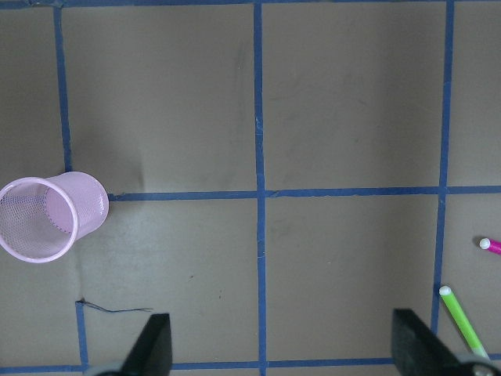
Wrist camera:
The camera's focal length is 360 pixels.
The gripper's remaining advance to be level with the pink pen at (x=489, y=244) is 31.0 cm.
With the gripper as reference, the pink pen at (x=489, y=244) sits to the right.
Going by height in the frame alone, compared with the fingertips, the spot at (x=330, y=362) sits lower.
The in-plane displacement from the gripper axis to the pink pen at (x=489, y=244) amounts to 29.7 cm right and 5.1 cm down.
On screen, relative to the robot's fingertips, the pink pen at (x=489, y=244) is higher.
